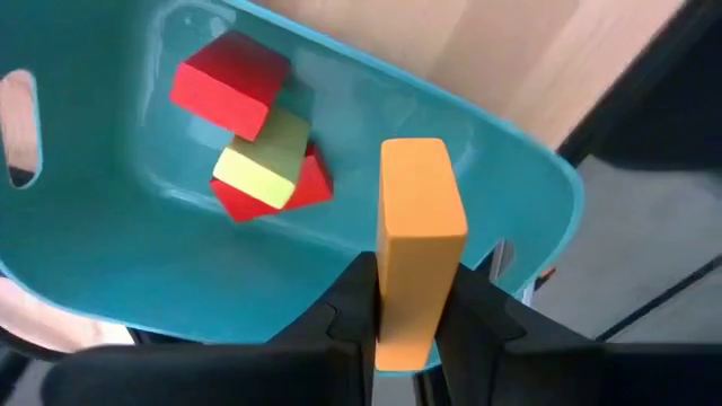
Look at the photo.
At which pixel can you see a teal bin, and how far away, in metres? (495, 193), 0.186 m
What's the camera depth reading for the point at (276, 193)? Give it in metres. 0.159
Depth-wise, which is further back, the point at (144, 186) or the orange bar? point at (144, 186)
Camera distance of the yellow-green block? Give it in metres. 0.155
